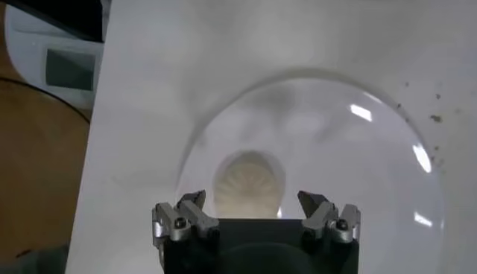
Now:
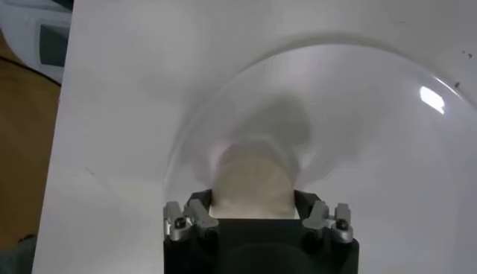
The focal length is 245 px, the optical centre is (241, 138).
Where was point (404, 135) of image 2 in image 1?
[362, 145]
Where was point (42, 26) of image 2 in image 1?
[49, 50]
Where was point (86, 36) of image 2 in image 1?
[113, 71]
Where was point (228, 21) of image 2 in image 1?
[226, 60]
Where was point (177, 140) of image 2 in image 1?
[188, 152]
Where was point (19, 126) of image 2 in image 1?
[18, 142]
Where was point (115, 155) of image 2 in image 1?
[138, 166]
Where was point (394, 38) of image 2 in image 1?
[352, 71]
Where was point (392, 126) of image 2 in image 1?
[352, 138]
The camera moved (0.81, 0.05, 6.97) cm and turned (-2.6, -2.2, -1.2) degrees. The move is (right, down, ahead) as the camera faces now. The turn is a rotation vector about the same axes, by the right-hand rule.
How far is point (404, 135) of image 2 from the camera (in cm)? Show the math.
In image 1: (362, 145)
Lens distortion: small
Without the rotation = (362, 145) rotated by (2.6, 2.2, 1.2) degrees = (374, 137)
Parallax in x = 374 - 404 = -30 px
Pixels from centre = 374 - 241 = 133 px
Depth = (focal length * move right - pixels from centre * move ahead) / parallax = (245 * 0.81 - 133 * 6.97) / (-30) = (198.45 - 927.01) / (-30) = -728.56 / (-30) = 24.3 cm
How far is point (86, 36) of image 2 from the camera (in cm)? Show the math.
In image 1: (113, 71)
Lens distortion: small
Without the rotation = (113, 71) rotated by (2.6, 2.2, 1.2) degrees = (125, 58)
Parallax in x = 125 - 86 = 39 px
Pixels from centre = 125 - 241 = -116 px
Depth = (focal length * move right - pixels from centre * move ahead) / parallax = (245 * 0.81 - (-116) * 6.97) / 39 = (198.45 - (-808.52)) / 39 = 1006.97 / 39 = 25.8 cm
